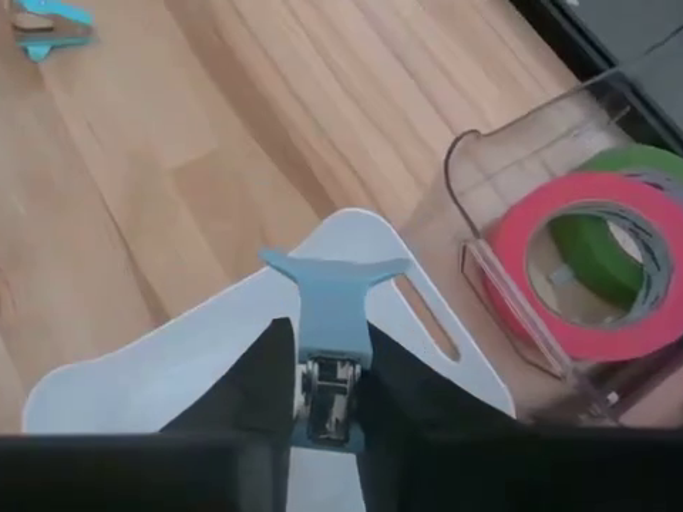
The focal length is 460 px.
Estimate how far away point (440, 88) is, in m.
0.369
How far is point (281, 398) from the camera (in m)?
0.067
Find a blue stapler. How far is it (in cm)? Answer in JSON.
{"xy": [51, 26], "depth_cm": 33.9}
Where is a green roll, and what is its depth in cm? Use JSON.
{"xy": [608, 270], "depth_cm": 30.4}
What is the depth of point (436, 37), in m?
0.386
